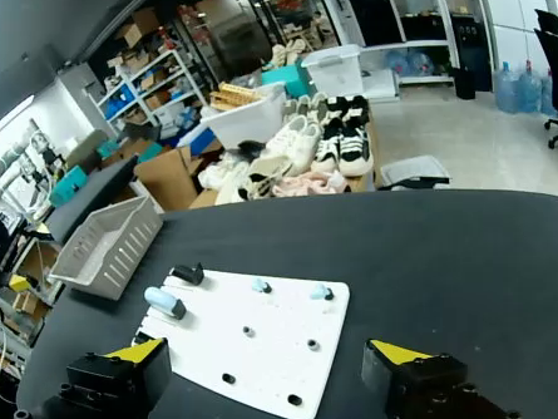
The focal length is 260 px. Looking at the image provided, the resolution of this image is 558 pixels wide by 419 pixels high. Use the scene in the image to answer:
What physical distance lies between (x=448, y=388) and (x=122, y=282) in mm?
550

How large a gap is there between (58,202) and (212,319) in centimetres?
210.4

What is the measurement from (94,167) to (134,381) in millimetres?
3607

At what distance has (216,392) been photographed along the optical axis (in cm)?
23.3

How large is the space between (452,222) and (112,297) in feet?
1.959

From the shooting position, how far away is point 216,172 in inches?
43.51

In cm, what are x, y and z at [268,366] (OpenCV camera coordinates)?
(-0.9, 16.2, 23.9)

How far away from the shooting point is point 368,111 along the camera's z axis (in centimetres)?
107.6

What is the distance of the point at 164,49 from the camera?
9.219 feet

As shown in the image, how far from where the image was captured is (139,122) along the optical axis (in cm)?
379.9

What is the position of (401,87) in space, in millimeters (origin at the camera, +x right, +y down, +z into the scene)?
(1436, -1483, 2652)

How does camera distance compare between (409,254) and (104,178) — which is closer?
(409,254)

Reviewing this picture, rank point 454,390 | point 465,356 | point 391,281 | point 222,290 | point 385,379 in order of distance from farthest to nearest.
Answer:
point 222,290, point 391,281, point 465,356, point 385,379, point 454,390

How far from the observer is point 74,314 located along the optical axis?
0.463 m

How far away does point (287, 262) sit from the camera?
0.350m

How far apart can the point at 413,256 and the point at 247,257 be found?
232 millimetres

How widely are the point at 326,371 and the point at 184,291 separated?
24.7cm

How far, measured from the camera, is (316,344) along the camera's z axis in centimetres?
23.8

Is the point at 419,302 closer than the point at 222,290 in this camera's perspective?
Yes

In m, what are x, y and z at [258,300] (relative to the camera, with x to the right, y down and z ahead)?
(-0.024, 0.111, 0.310)

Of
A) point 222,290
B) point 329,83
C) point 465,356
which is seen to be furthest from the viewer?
point 329,83

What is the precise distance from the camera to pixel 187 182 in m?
1.622

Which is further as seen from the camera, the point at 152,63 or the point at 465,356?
the point at 152,63
